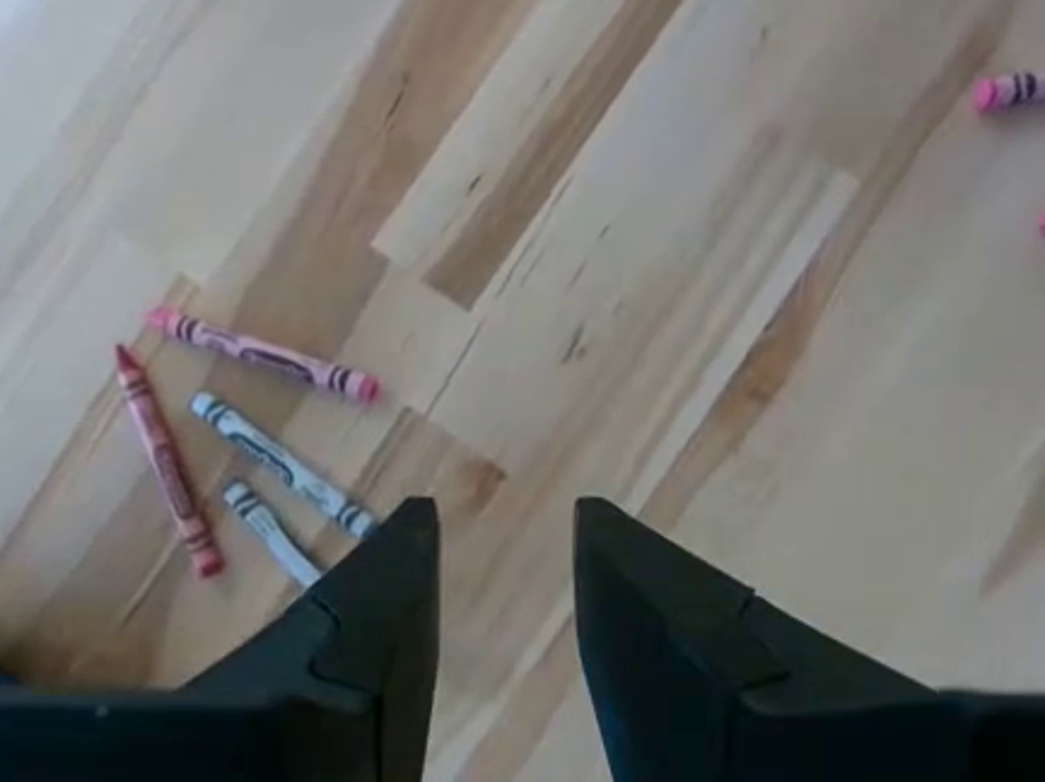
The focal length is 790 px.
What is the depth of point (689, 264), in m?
0.272
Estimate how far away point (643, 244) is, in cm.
27.5
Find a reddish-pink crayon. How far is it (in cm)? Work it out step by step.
Location: (348, 382)
Edge pixels: (149, 316), (378, 392)
Span in the image = √((378 - 149)² + (392 - 316)²) = 241 px
Real span ≈ 9.3 cm
Distance from the camera = focal length · real span / span in the image = 790 · 9.3 / 241 = 30.5 cm
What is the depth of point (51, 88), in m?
0.307
